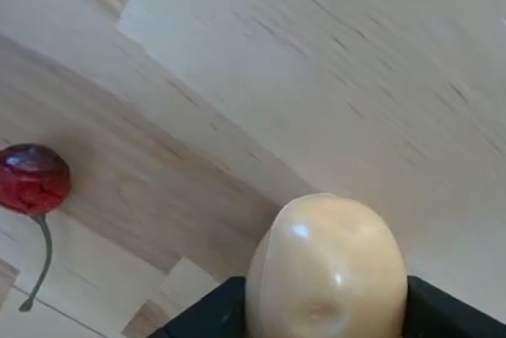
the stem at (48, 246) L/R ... left
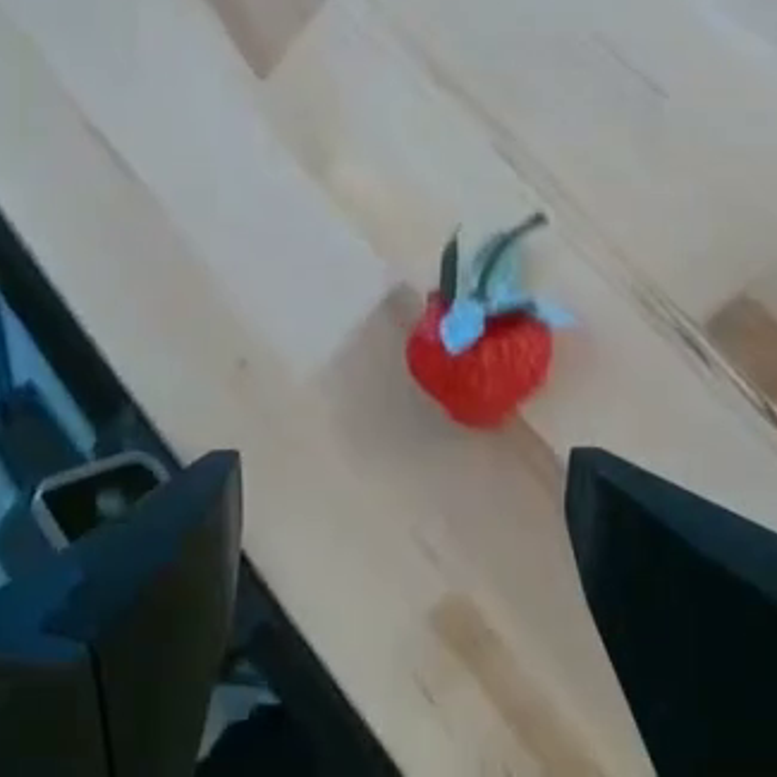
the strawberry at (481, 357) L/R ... right
